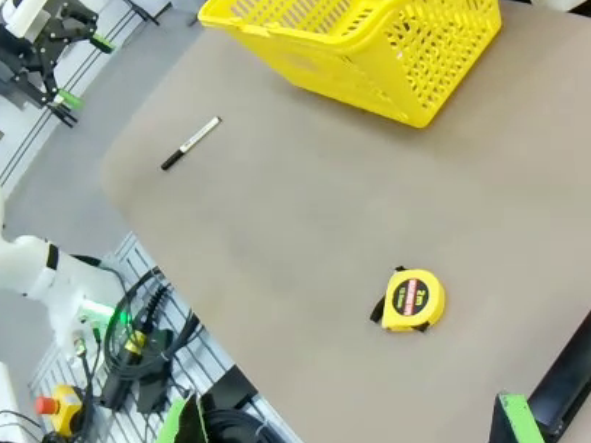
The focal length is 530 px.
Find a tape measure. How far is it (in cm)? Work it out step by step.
Location: (414, 302)
Opposite edges: (398, 330), (429, 272)
Size in pixels = √((429 - 398)² + (330 - 272)²) = 66 px
Physical size ≈ 6.3 cm
Distance from the camera = focal length × physical size / size in pixels = 530 × 6.3 / 66 = 50.6 cm
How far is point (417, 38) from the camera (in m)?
0.517
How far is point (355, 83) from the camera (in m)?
0.580
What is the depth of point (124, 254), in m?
1.101
